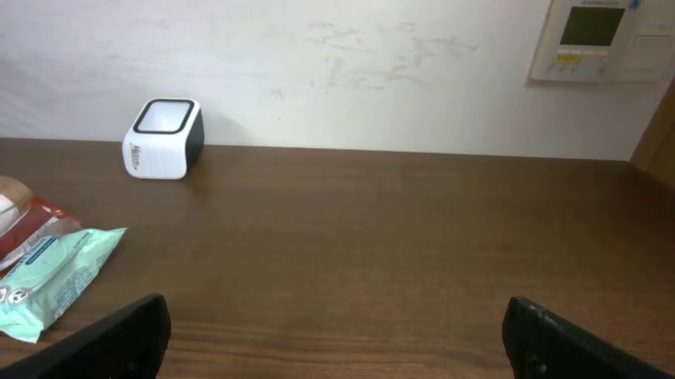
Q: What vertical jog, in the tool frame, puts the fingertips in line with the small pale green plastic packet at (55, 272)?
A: down: 10.9 centimetres
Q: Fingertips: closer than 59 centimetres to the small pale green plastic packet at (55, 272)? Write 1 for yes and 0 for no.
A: 1
